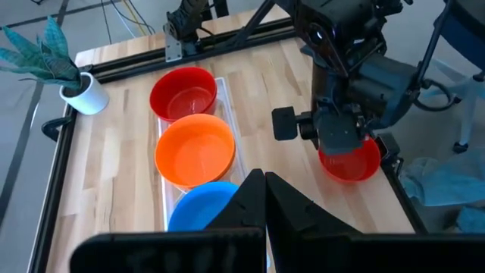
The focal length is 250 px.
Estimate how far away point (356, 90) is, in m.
0.298
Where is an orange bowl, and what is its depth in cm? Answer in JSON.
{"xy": [195, 146], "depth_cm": 40.4}
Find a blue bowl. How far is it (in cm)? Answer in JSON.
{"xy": [201, 205], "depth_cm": 33.7}
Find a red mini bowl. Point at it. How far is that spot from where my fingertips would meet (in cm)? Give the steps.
Where the fingertips would meet: at (267, 181), depth ≈ 11.0 cm
Red mini bowl: at (184, 91), depth ≈ 47.9 cm
Forward = object depth − fingertip depth = 47.9 − 11.0 = 36.9 cm
Right of the fingertips ≈ -12.7 cm
Down from the fingertips ≈ -11.2 cm
Distance = √(forward² + right² + down²) = √(36.9² + (-12.7)² + (-11.2)²) = 40.6 cm
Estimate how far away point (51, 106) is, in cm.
192.4
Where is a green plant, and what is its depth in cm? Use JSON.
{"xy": [41, 59], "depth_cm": 55.6}
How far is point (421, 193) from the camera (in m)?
1.176
